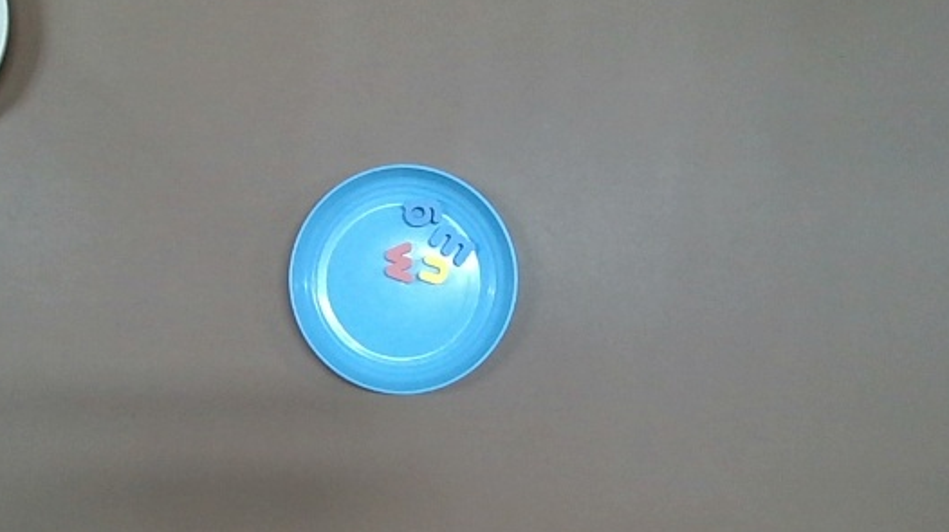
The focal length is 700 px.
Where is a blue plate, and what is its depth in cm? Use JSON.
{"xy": [401, 278], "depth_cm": 62.2}
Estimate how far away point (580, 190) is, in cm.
61.7
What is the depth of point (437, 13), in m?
0.607
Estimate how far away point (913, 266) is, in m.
0.612
